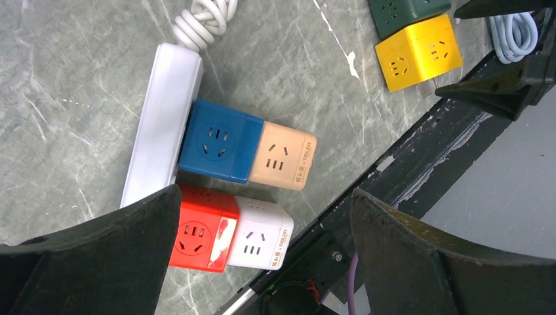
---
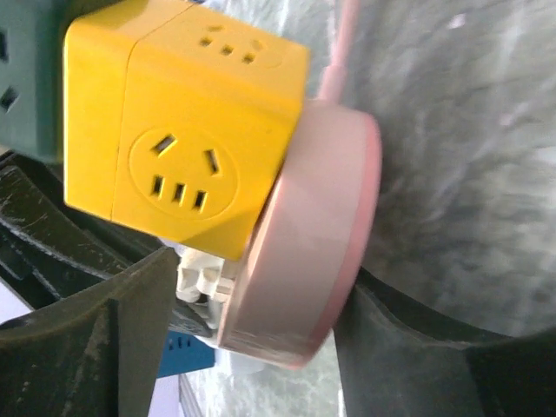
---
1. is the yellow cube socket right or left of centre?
Left.
